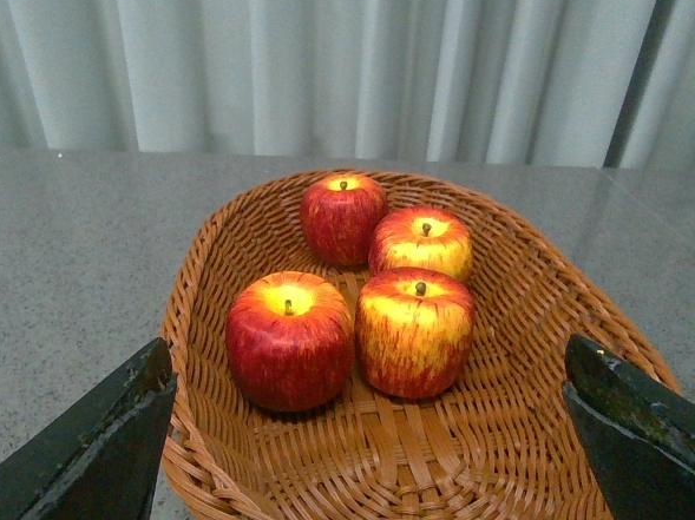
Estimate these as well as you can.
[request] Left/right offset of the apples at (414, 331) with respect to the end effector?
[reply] Right: 4.1 centimeters
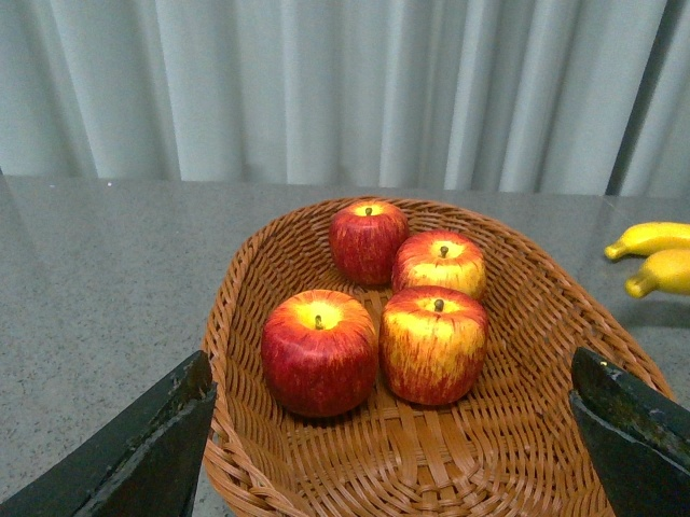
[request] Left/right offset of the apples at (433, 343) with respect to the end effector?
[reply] Right: 4.1 centimeters
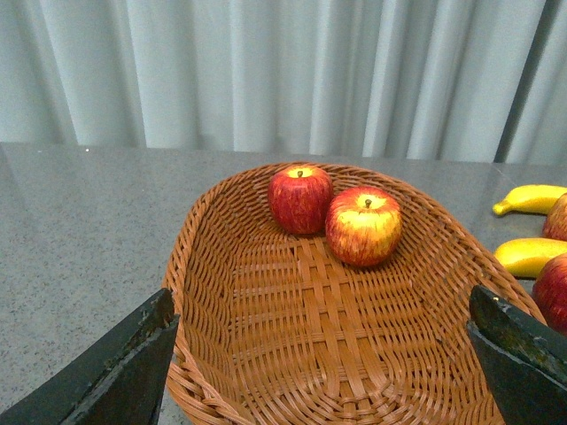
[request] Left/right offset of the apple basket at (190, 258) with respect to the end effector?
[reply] Left: 7.9 centimeters
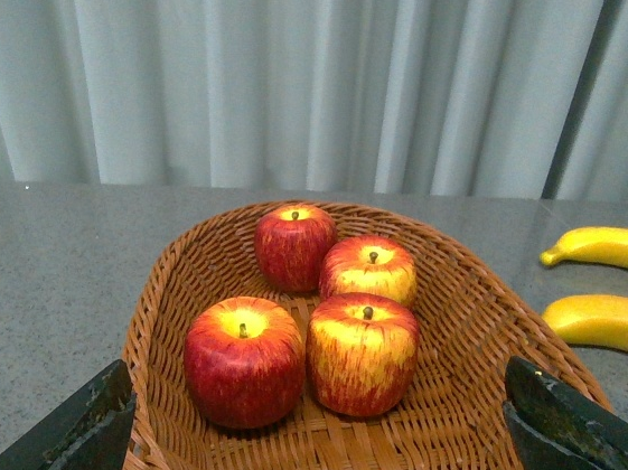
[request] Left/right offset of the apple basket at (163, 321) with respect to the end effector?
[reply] Left: 7.5 centimeters
